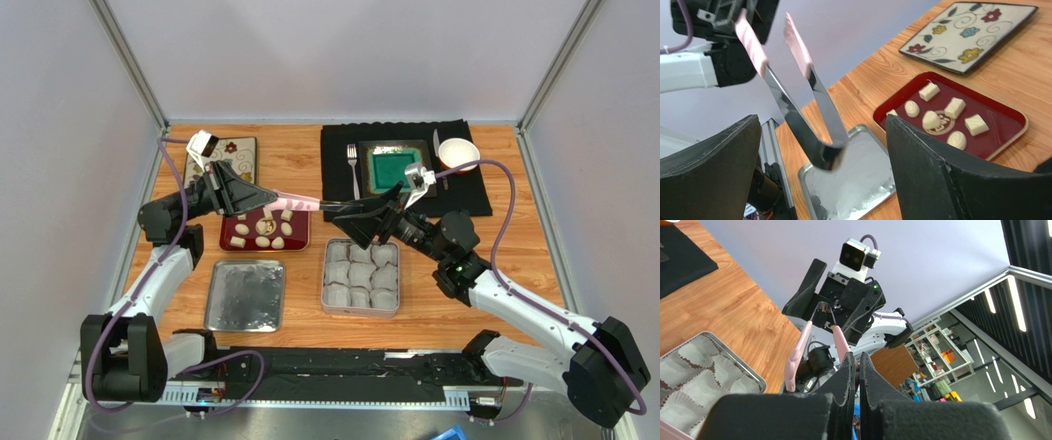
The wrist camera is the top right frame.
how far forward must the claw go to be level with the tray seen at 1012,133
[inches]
Roughly 4.5 in ahead of the tips.
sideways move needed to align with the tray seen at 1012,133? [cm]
28.3 cm right to line up with the tray seen at 1012,133.
